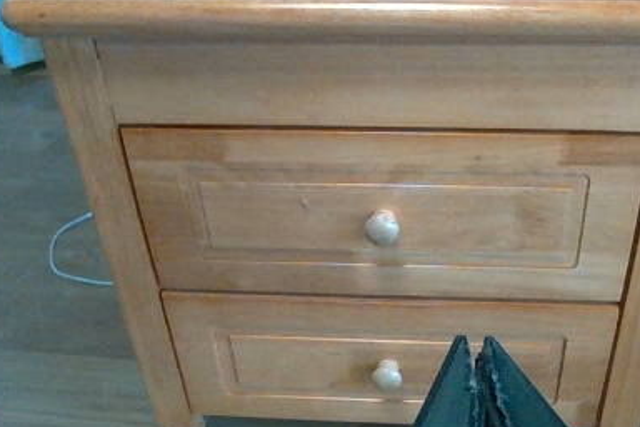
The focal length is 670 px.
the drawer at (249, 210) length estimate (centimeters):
36.5
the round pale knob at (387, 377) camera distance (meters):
0.555
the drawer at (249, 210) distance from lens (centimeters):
49.2
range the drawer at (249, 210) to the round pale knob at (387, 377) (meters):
0.184
